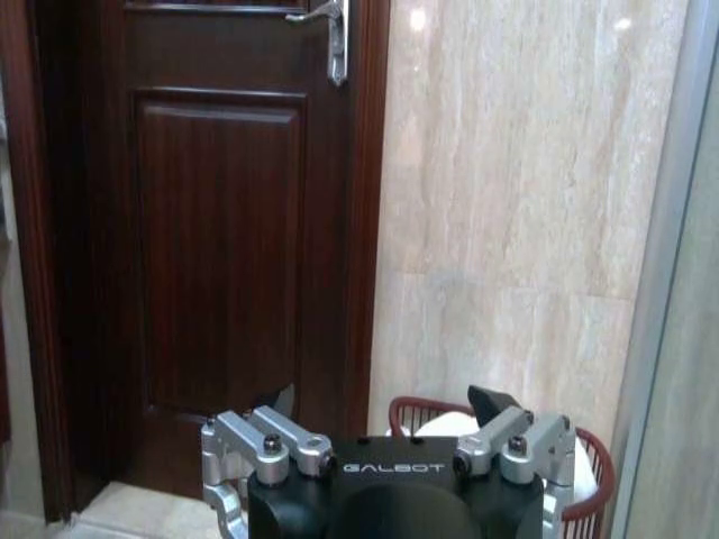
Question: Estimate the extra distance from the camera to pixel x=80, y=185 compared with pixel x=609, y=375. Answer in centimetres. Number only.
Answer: 19.0

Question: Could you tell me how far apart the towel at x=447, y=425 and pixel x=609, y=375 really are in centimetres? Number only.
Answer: 32.1

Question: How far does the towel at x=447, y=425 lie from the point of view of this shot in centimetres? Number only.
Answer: 65.7

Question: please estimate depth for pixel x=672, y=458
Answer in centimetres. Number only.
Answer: 64.4

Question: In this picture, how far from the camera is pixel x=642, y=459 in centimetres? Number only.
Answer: 69.1

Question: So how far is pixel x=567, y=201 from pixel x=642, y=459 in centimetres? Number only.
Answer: 39.9

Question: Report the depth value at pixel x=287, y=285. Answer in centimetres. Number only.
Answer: 87.2

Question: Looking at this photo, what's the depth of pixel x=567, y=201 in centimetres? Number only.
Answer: 65.9

